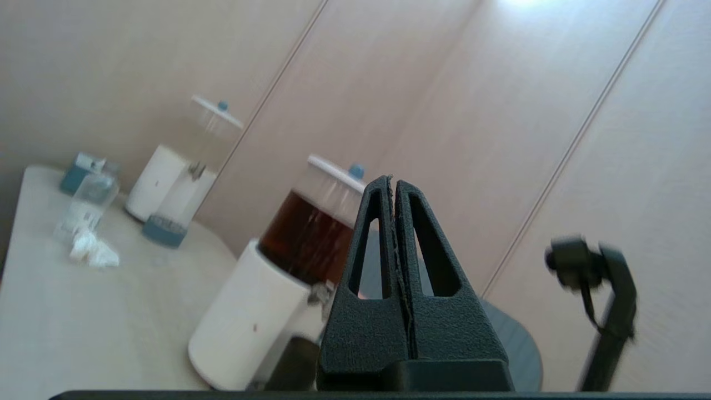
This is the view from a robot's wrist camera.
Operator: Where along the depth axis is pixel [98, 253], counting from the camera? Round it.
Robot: Around 79 cm.
